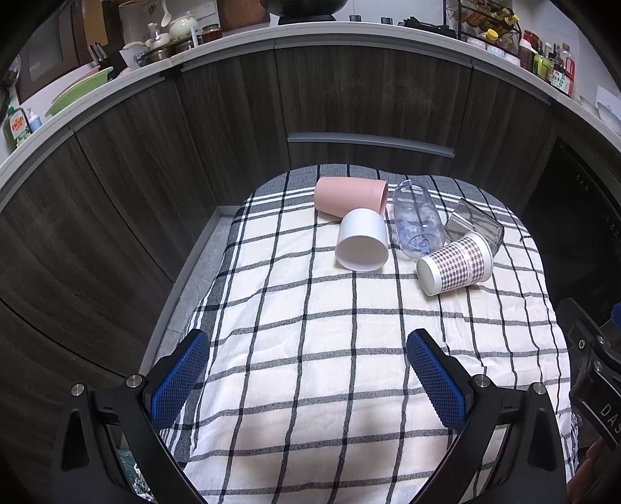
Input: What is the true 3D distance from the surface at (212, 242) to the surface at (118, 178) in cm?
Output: 60.0 cm.
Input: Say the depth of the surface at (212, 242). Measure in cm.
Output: 106.6 cm.
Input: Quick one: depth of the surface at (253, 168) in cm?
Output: 88.9 cm.
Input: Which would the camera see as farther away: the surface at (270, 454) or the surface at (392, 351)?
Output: The surface at (392, 351).
